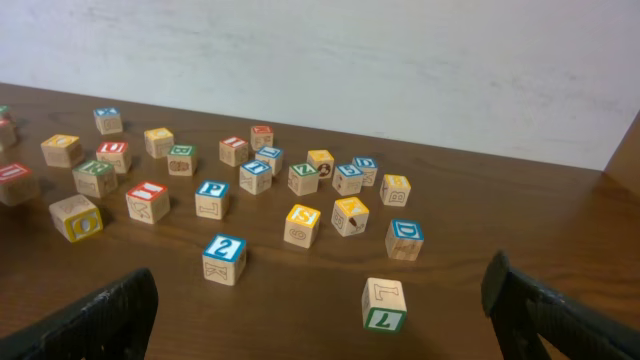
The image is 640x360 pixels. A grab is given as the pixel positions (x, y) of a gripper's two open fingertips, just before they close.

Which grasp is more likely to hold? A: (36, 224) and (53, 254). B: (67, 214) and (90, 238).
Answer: B

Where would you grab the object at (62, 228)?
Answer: [[45, 218], [108, 235]]

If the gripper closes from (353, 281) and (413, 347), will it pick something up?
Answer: Yes

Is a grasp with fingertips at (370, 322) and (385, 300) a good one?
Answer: No

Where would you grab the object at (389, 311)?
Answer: [[349, 309], [408, 314]]

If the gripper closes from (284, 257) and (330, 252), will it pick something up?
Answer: No

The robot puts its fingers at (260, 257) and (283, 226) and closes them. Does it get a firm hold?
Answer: No

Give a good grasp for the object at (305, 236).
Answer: [[279, 226], [324, 242]]

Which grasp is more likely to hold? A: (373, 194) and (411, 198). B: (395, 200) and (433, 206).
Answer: A

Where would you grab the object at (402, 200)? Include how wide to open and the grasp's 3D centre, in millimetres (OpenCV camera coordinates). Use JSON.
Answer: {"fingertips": [[374, 195], [410, 198]], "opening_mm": 52, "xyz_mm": [102, 24, 438]}

